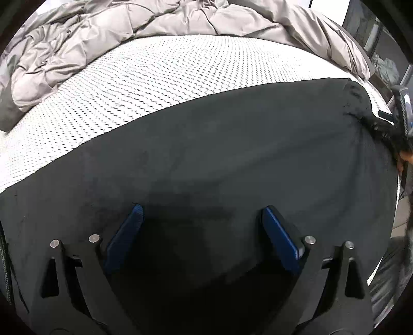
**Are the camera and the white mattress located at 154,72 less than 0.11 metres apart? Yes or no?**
no

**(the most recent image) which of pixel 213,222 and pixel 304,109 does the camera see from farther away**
Ranking pixel 213,222 and pixel 304,109 by depth, the farther comes out as pixel 304,109.

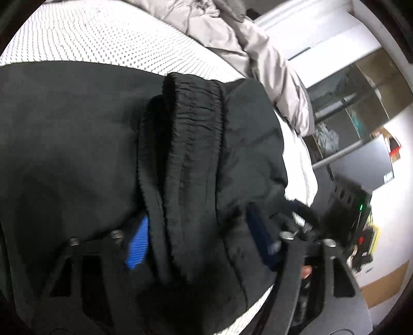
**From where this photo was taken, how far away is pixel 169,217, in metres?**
Relative to the camera, pixel 169,217 sits at a depth of 0.093 metres.

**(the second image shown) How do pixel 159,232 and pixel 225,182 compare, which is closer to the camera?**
Between pixel 225,182 and pixel 159,232, the nearer to the camera turns out to be pixel 159,232.

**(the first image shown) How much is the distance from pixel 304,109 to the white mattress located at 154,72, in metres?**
A string stretched from pixel 304,109 to the white mattress located at 154,72 would measure 0.240 metres.

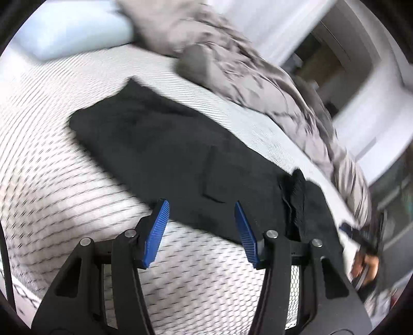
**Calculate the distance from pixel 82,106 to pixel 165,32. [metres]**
Measured point to point, pixel 82,106 and pixel 165,32 are 0.529 metres apart.

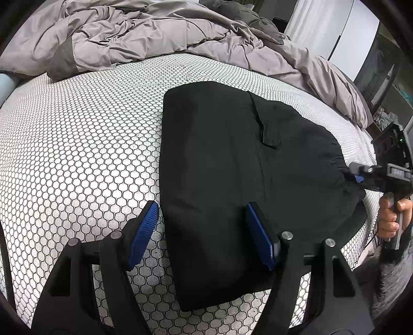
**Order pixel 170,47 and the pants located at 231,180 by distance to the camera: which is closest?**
Of pixel 170,47 and the pants located at 231,180, the lower depth value goes to the pants located at 231,180.

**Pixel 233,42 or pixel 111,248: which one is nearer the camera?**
For pixel 233,42 versus pixel 111,248, closer to the camera is pixel 111,248.

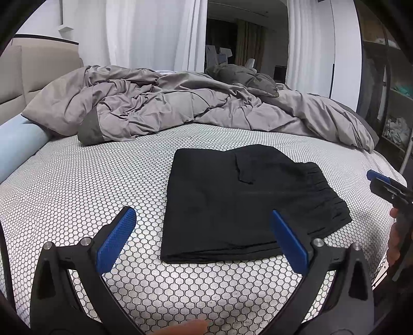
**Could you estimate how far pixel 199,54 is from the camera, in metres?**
Pixel 199,54 is at a depth of 1.650 metres.

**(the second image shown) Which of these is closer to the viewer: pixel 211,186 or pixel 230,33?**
Of the two, pixel 211,186 and pixel 230,33, the one nearest the camera is pixel 211,186.

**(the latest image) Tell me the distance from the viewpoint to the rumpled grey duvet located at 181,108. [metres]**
The depth at the rumpled grey duvet located at 181,108 is 0.690 metres.

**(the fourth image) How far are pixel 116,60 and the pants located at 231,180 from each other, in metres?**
The vector from pixel 116,60 to the pants located at 231,180 has a length of 0.508 metres.

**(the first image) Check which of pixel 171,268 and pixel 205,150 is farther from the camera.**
Of pixel 171,268 and pixel 205,150, the one sitting further away is pixel 205,150.

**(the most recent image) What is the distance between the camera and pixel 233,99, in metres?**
Seen from the camera, pixel 233,99 lies at a depth of 0.762 metres.

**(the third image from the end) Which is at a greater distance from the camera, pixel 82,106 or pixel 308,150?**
Between pixel 82,106 and pixel 308,150, the object deeper in the scene is pixel 308,150.

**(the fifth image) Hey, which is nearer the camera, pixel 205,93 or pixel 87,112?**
The nearer to the camera, of pixel 205,93 and pixel 87,112, is pixel 87,112.

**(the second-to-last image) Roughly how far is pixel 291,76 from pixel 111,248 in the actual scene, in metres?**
Pixel 111,248 lies at a distance from pixel 291,76 of about 0.832 metres.

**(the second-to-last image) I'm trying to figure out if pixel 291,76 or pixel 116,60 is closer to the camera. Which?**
From the camera's viewpoint, the closer of pixel 291,76 and pixel 116,60 is pixel 116,60.

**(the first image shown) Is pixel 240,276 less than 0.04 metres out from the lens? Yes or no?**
no

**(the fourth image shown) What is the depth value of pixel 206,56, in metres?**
The distance between the camera and pixel 206,56 comes out to 0.546 metres.

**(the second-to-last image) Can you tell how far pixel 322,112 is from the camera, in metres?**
In camera coordinates, pixel 322,112 has a depth of 0.479 metres.

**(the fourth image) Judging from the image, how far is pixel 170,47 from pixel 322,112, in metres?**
A string stretched from pixel 170,47 to pixel 322,112 would measure 0.647 metres.

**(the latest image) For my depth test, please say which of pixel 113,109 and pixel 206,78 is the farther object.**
Comparing how far pixel 113,109 and pixel 206,78 are from the camera, the farther is pixel 206,78.

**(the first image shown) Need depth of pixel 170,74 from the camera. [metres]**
The distance between the lens and pixel 170,74 is 0.220 metres.

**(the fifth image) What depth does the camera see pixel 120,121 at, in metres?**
Looking through the camera, pixel 120,121 is about 0.547 metres away.

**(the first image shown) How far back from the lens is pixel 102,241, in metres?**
Relative to the camera, pixel 102,241 sits at a depth of 0.066 metres.

